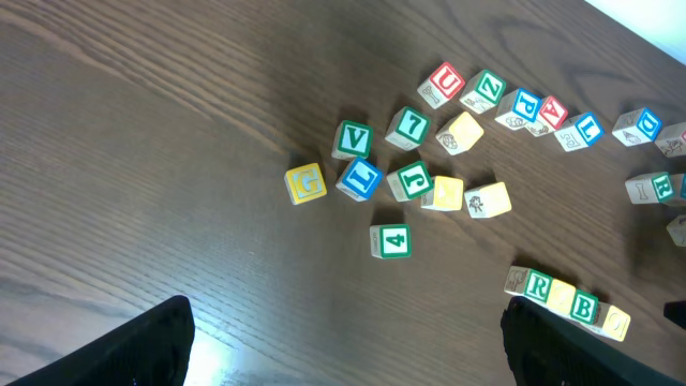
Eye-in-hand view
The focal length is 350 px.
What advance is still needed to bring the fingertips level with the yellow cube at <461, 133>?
27.0 centimeters
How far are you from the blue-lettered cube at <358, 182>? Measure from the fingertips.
23.0 centimeters
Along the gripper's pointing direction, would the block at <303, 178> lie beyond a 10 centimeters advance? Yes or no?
yes
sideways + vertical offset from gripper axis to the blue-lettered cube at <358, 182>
1.2 centimeters right, then 6.0 centimeters down
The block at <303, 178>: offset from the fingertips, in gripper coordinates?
3.7 centimeters left, then 5.2 centimeters down, then 21.3 centimeters forward
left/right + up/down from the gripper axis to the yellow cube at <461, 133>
11.7 centimeters right, then 2.8 centimeters down
